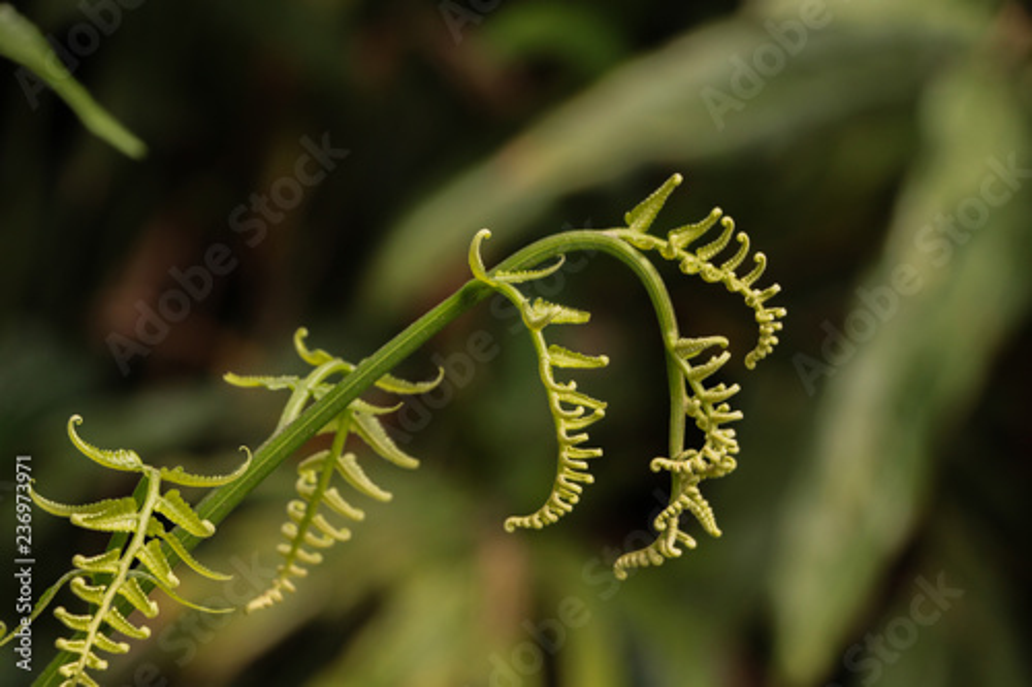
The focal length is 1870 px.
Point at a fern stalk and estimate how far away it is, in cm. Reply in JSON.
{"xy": [488, 287], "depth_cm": 29.2}
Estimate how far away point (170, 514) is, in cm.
29.1
